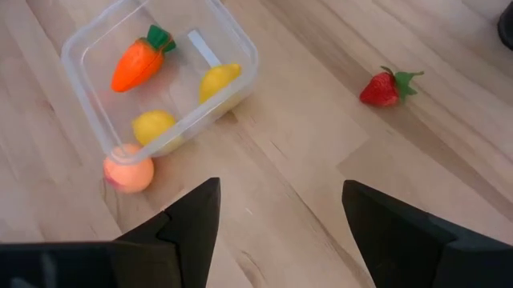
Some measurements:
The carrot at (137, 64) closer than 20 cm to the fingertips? no
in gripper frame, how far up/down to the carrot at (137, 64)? up: 4.0 cm
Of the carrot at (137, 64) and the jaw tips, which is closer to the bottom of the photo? the jaw tips
